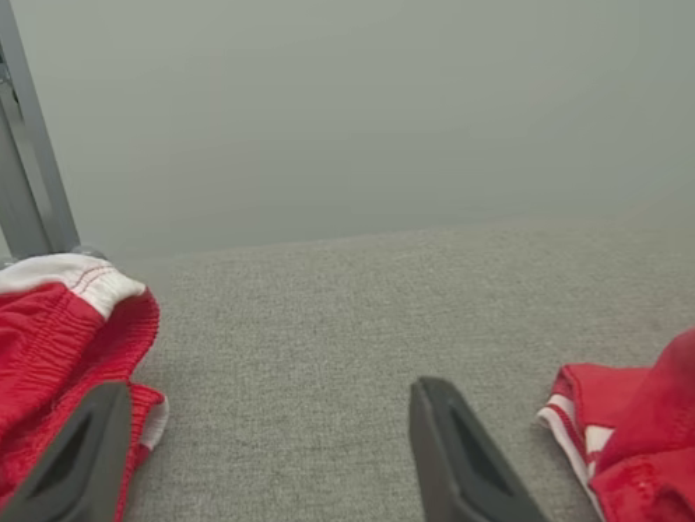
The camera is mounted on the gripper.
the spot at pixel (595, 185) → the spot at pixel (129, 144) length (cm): 42.7
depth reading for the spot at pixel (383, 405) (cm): 24.4
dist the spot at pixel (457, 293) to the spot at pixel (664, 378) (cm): 13.0
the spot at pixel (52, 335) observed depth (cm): 21.1
